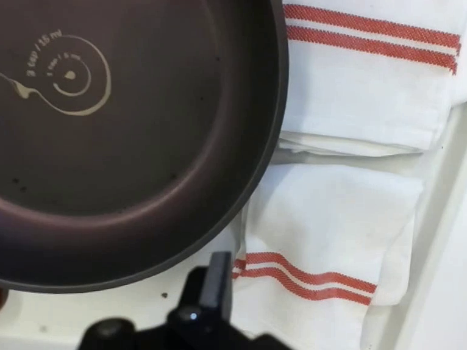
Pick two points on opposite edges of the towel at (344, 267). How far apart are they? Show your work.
Physical size ~ 15.1 cm
Endpoints: (241, 250), (404, 277)
Size in the image = sqrt((404 - 241)**2 + (277 - 250)**2) = 165 px
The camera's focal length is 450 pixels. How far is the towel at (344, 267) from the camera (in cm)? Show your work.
Depth = focal length * physical size / size in the image = 450 * 15.1 / 165 = 41.2 cm
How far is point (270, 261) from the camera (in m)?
0.396
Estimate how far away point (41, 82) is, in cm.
34.5
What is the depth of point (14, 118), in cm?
35.1
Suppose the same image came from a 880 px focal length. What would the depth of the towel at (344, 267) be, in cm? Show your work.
Depth = focal length * physical size / size in the image = 880 * 15.1 / 165 = 80.5 cm
